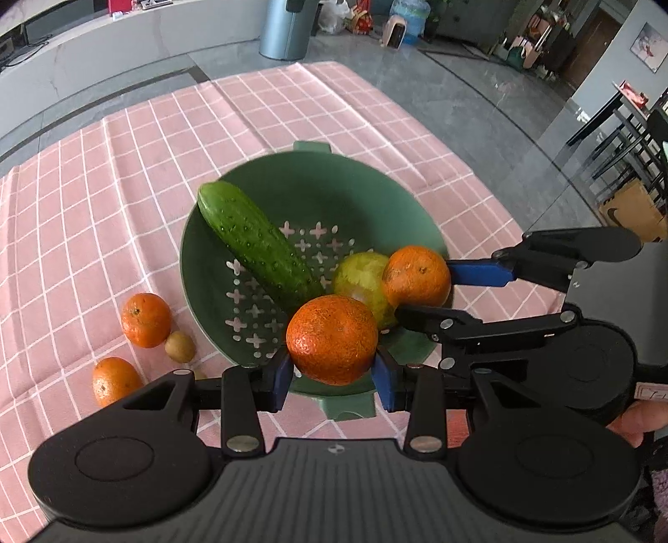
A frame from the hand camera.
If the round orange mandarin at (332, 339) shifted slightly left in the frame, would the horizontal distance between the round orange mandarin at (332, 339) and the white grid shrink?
Yes
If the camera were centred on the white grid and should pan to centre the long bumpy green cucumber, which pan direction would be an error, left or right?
Left
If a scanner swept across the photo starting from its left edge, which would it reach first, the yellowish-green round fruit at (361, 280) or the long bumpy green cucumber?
The long bumpy green cucumber
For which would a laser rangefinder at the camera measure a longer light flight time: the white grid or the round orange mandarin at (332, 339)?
The white grid
